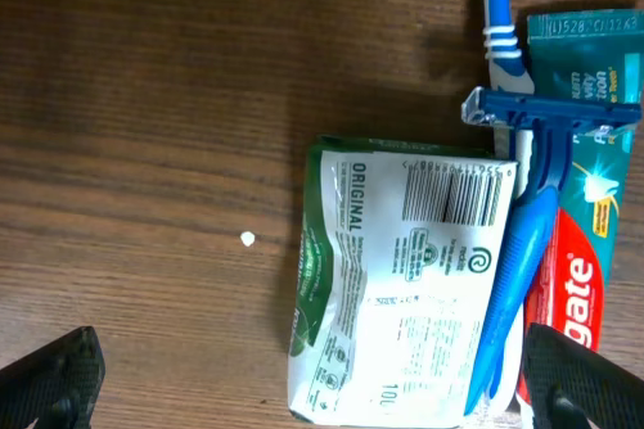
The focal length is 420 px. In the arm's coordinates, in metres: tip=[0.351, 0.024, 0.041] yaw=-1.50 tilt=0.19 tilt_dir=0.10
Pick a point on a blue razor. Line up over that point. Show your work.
Blue razor: at (555, 117)
Where the gripper would land: (302, 283)
Offset right in the image ≈ 0.066 m
Offset up in the image ≈ 0.051 m
Image right, in the arm's axes = (cos(yaw), sin(yaw)) = (cos(-1.50), sin(-1.50)) = (0.071, -0.997)
Image up, in the arm's axes = (-sin(yaw), cos(yaw)) = (0.997, 0.071)
Move = offset right × image right + offset up × image up = 0.066 × (0.071, -0.997) + 0.051 × (0.997, 0.071) = (0.056, -0.062) m
New position = tip + move = (0.351, 0.024) + (0.056, -0.062) = (0.407, -0.038) m
Distance to move = √(0.056² + (-0.062)²) = 0.084 m
Already lined up (within 0.02 m)? 0.084 ≥ 0.02, so no
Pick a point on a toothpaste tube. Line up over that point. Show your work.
Toothpaste tube: at (590, 45)
Where the gripper would land: (302, 283)
Offset right in the image ≈ 0.082 m
Offset up in the image ≈ 0.070 m
Image right, in the arm's axes = (cos(yaw), sin(yaw)) = (cos(-1.50), sin(-1.50)) = (0.071, -0.997)
Image up, in the arm's axes = (-sin(yaw), cos(yaw)) = (0.997, 0.071)
Move = offset right × image right + offset up × image up = 0.082 × (0.071, -0.997) + 0.070 × (0.997, 0.071) = (0.076, -0.077) m
New position = tip + move = (0.351, 0.024) + (0.076, -0.077) = (0.427, -0.053) m
Distance to move = √(0.076² + (-0.077)²) = 0.108 m
Already lined up (within 0.02 m)? 0.108 ≥ 0.02, so no
